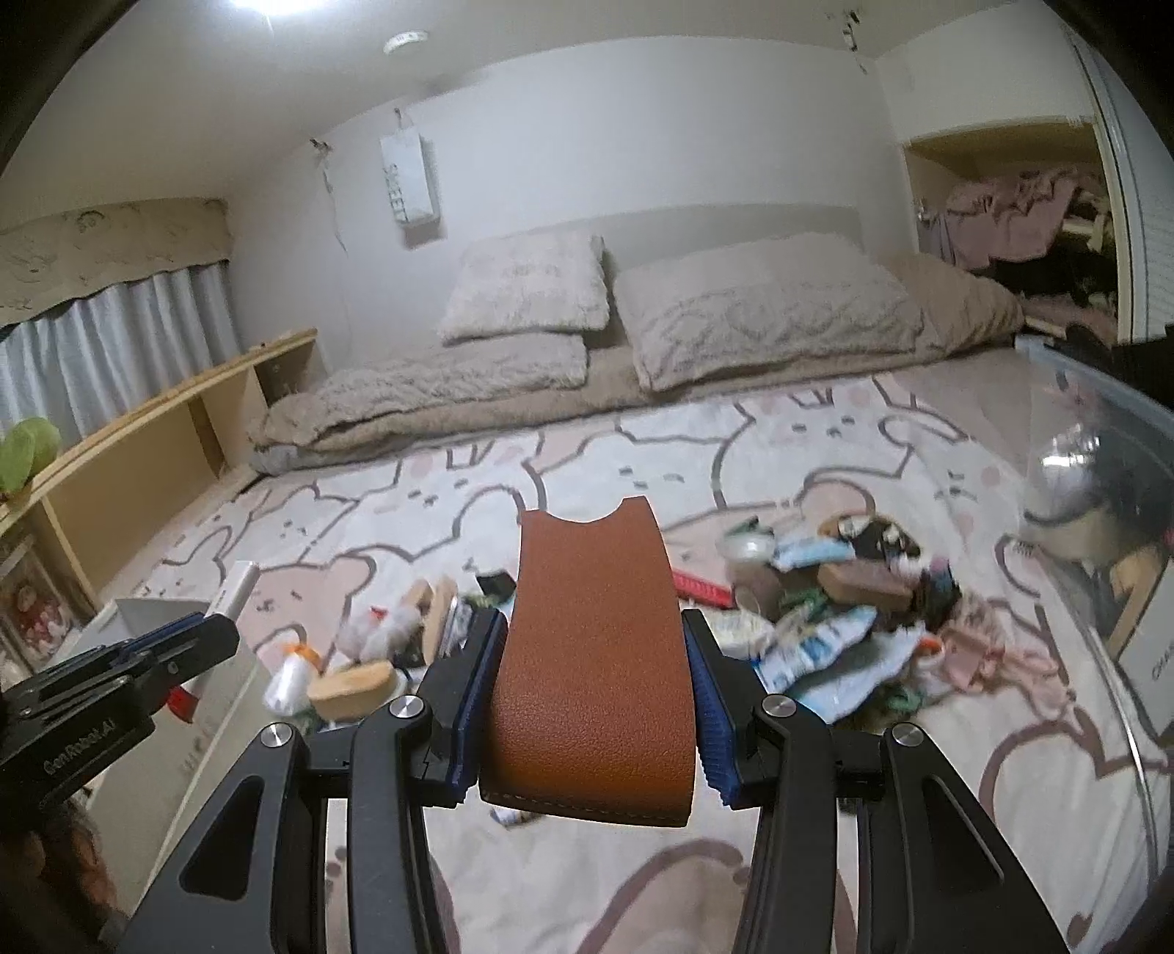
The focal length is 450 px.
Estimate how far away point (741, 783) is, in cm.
6.2
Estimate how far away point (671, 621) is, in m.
0.105
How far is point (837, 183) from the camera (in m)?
0.941
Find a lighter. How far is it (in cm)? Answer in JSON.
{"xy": [232, 591], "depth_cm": 15.1}
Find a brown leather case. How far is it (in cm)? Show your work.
Location: (596, 661)
Endpoints: (502, 649), (689, 666)
Span in pixels = √((689 - 502)² + (666 - 649)²) = 188 px
Real span ≈ 4.2 cm
Depth = focal length · real span / span in pixels = 450 · 4.2 / 188 = 10.1 cm
